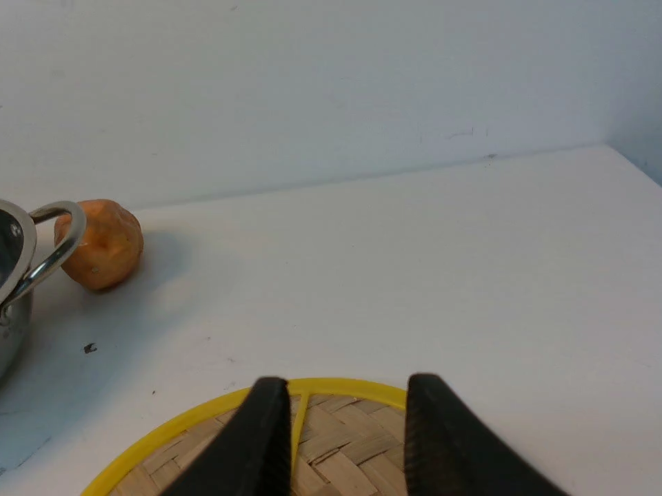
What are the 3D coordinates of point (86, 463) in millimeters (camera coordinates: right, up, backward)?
(-131, -116, -334)

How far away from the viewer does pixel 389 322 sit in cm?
40.9

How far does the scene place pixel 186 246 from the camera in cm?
52.8

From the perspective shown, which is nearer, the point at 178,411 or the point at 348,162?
the point at 178,411

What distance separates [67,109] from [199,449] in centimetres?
37.2

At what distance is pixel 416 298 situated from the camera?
428mm

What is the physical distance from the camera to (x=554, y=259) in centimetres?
44.9

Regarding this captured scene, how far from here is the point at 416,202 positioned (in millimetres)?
545

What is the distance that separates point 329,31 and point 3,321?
342 millimetres

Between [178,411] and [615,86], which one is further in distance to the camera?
[615,86]

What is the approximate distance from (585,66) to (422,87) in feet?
0.486

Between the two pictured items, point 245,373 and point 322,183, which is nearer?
point 245,373

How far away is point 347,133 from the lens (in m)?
0.588

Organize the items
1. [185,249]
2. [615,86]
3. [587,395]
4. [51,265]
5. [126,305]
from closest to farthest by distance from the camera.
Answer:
[587,395]
[51,265]
[126,305]
[185,249]
[615,86]

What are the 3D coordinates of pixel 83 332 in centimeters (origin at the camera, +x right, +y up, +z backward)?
(-17.4, -5.9, -43.9)

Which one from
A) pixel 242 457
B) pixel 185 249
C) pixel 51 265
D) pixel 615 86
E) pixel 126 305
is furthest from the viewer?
pixel 615 86

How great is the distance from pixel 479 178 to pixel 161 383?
0.336m

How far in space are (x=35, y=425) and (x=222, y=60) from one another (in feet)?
1.076

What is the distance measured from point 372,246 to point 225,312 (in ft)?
0.423

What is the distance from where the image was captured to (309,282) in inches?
18.12

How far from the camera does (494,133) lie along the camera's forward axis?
0.601 m

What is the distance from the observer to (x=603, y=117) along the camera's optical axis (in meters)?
0.601

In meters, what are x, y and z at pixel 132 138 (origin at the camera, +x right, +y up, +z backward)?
(-0.182, 0.100, -0.572)
